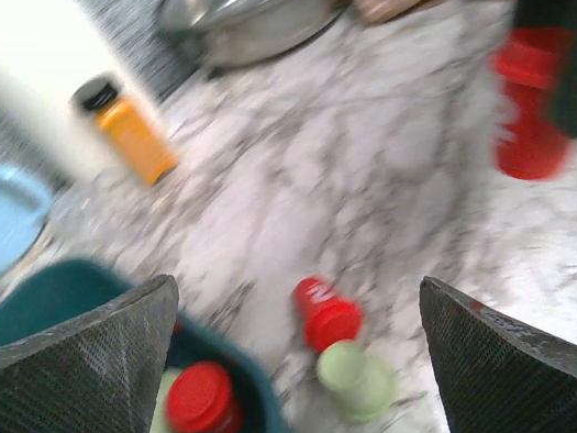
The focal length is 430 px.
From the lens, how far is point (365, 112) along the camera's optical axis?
405 millimetres

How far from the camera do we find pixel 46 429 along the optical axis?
0.253ft

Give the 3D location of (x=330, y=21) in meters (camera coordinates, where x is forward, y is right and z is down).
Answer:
(0.532, 0.051, -0.238)

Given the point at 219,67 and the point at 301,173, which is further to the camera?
the point at 219,67

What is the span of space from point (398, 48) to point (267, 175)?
0.204 m

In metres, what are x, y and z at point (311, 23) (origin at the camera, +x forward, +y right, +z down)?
(0.514, 0.028, -0.227)

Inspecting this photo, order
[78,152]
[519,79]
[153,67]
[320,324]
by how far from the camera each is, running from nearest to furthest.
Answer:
[519,79], [320,324], [78,152], [153,67]

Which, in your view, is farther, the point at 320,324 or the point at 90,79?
the point at 90,79

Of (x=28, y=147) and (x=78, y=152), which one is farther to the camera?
(x=28, y=147)

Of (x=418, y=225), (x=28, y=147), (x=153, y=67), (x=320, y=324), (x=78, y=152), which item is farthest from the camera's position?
(x=153, y=67)

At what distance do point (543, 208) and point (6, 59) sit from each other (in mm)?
444

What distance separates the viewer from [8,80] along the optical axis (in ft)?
1.288

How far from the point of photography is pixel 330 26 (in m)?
0.545

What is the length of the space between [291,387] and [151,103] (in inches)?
14.64

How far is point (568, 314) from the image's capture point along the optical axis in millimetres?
223

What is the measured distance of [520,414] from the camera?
7.8cm

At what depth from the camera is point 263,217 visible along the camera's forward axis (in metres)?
0.361

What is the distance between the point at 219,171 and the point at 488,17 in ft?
1.032

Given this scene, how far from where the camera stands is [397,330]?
0.827 ft

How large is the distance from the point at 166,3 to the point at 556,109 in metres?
0.585

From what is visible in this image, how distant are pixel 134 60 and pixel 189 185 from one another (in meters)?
0.290

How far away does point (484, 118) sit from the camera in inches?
13.53

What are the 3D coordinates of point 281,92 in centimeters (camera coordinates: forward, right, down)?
(48.4, -0.7, -13.7)
